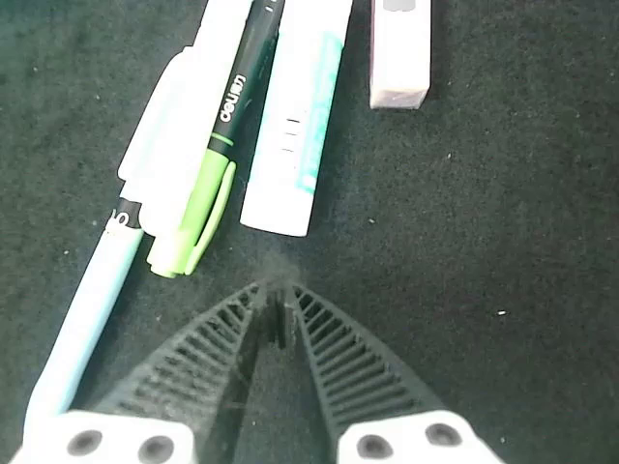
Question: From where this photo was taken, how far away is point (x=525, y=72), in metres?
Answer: Approx. 0.140 metres.

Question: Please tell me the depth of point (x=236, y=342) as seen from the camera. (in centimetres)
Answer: Approx. 10.3 centimetres.

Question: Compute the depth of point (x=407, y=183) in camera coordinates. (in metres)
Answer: Approx. 0.139 metres.

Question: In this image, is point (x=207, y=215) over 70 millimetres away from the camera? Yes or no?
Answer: Yes.

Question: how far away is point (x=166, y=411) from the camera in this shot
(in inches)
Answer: Approx. 3.3 inches.

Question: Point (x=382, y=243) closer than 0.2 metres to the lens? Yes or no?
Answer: Yes.

